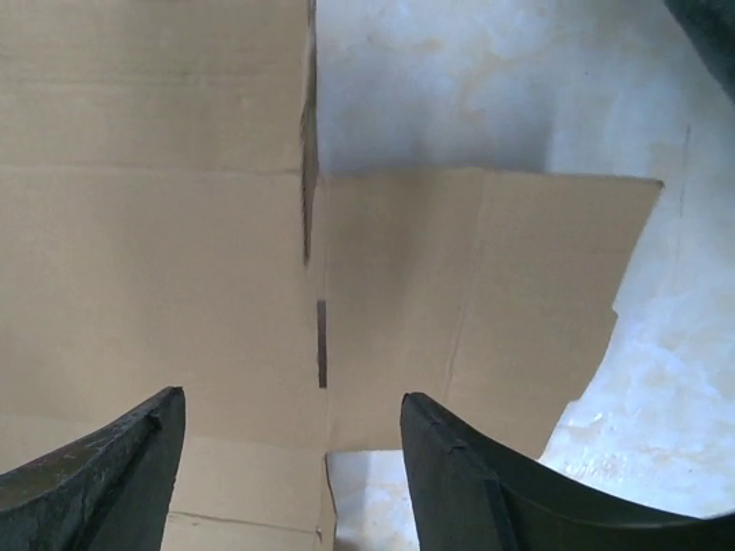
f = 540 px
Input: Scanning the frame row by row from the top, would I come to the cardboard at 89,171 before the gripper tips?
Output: Yes.
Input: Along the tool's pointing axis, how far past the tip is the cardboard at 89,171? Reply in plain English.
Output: Estimated 0.099 m.
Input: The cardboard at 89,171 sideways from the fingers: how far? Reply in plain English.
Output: It comes to 0.077 m to the left.
